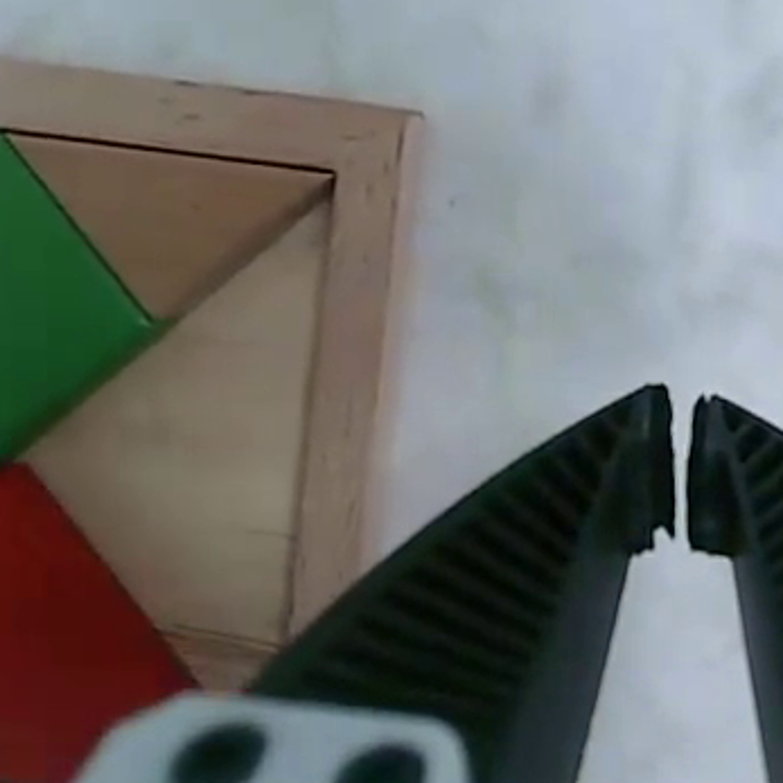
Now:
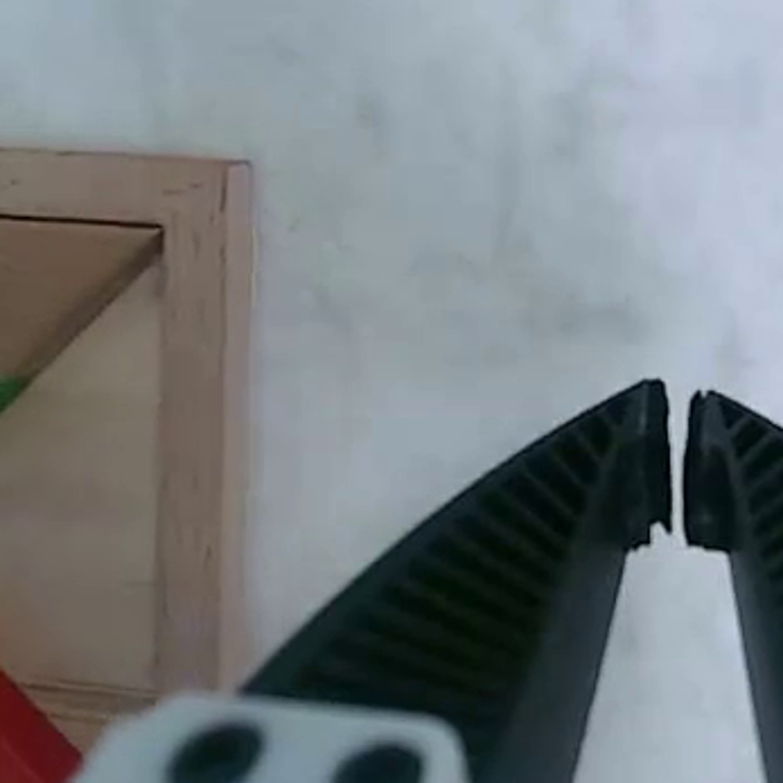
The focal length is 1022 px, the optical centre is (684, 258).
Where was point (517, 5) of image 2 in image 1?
[710, 0]
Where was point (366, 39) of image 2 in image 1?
[555, 19]
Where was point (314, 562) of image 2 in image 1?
hidden
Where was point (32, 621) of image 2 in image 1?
[156, 562]
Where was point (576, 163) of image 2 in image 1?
[751, 161]
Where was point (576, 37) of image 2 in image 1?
[766, 37]
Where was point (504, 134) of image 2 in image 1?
[682, 125]
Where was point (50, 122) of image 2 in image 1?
[229, 70]
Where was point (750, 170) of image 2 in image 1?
out of view
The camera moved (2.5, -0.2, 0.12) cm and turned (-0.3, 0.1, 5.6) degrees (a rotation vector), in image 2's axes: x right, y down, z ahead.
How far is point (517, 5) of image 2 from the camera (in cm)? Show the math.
In image 1: (710, 0)
Lens distortion: small
Corrected for the turn = (710, 0) rotated by (0.3, -0.1, -5.6) degrees = (683, -7)
Disparity in x = 683 - 517 = 166 px
Pixels from centre = 683 - 684 = -1 px
Depth = (focal length * move right - pixels from centre * move ahead) / disparity = (1022 * 2.5 - (-1) * 0.12) / 166 = (2555 - (-0.12)) / 166 = 2555.12 / 166 = 15.4 cm
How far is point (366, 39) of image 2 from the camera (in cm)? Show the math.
In image 1: (555, 19)
Lens distortion: small
Corrected for the turn = (555, 19) rotated by (0.3, -0.1, -5.6) degrees = (530, 27)
Disparity in x = 530 - 366 = 164 px
Pixels from centre = 530 - 684 = -154 px
Depth = (focal length * move right - pixels from centre * move ahead) / disparity = (1022 * 2.5 - (-154) * 0.12) / 164 = (2555 - (-18.48)) / 164 = 2573.48 / 164 = 15.7 cm
